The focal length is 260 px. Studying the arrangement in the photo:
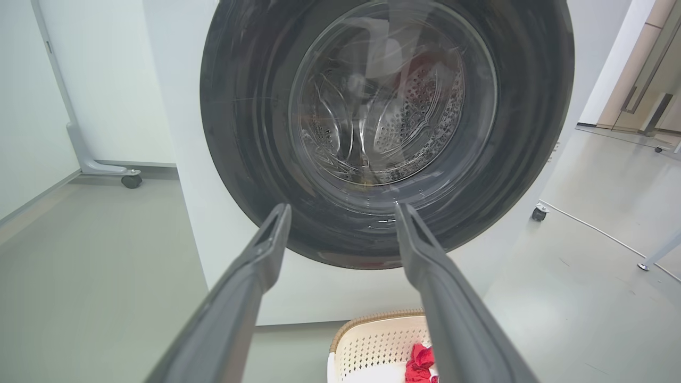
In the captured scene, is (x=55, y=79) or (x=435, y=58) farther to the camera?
(x=55, y=79)

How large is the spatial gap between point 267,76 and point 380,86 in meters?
0.165

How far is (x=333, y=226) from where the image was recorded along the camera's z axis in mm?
446

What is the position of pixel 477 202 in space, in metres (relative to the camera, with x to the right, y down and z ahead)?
(0.232, -0.003, 0.440)

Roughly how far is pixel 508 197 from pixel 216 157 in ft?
1.517

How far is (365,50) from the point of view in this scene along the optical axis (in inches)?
13.87

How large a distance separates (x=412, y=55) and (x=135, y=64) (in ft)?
2.783

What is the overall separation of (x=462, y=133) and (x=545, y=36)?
15.7cm

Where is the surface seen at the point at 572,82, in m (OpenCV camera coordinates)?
(0.318, -0.167, 0.342)

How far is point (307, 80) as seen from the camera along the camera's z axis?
1.149 feet

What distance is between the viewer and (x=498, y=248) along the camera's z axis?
21.15 inches

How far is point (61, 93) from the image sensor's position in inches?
30.07

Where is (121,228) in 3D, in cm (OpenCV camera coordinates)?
(-64.0, 7.1, 73.6)

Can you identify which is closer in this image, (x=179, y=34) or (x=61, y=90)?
(x=179, y=34)

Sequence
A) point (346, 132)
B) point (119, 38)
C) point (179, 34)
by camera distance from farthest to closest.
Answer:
point (119, 38) > point (346, 132) > point (179, 34)

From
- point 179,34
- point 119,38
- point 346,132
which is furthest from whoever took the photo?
point 119,38

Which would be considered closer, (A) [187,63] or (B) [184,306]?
(A) [187,63]

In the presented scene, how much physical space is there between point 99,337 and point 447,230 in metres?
0.701

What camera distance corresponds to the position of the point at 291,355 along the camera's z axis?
53.7cm

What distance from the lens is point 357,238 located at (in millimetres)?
458

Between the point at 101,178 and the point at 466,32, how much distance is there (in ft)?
3.926

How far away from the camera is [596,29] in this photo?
314 millimetres

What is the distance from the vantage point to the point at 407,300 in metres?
0.613
